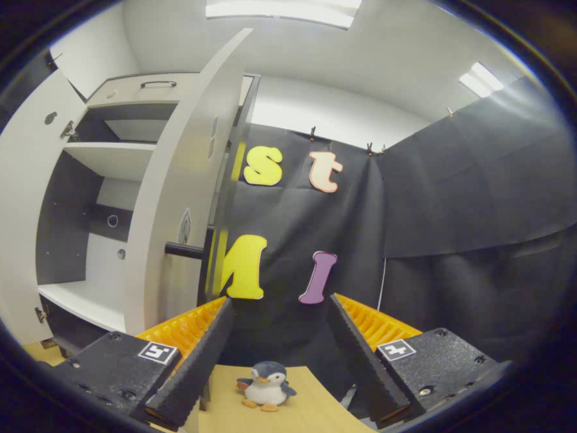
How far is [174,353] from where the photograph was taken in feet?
0.199

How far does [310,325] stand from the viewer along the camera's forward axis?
2.349 feet

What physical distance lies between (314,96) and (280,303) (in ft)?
4.230

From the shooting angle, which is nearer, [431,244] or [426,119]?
[431,244]

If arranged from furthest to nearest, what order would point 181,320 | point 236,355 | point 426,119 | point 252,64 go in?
1. point 426,119
2. point 252,64
3. point 236,355
4. point 181,320

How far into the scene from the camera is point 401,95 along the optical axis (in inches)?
44.13

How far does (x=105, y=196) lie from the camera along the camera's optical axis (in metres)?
0.406

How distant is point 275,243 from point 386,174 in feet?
2.111

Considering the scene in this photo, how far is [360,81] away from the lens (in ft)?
3.561

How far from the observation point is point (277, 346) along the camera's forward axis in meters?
0.668

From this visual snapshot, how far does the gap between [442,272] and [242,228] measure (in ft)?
2.351

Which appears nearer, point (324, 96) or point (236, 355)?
point (236, 355)

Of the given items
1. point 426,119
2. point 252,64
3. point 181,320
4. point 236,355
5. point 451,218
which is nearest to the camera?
point 181,320

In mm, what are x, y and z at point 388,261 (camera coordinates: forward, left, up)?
(772, -421, -209)

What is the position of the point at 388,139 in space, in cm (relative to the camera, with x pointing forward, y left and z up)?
(106.7, -60.9, 52.6)

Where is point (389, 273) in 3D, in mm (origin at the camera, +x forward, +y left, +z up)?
(746, -417, -262)

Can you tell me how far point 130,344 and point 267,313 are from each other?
72.0 centimetres

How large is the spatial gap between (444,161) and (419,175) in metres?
0.139

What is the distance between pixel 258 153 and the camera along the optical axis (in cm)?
84.5

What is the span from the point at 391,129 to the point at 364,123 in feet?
0.710

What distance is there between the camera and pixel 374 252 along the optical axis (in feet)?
2.654

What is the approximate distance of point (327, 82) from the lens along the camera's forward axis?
1.150 metres
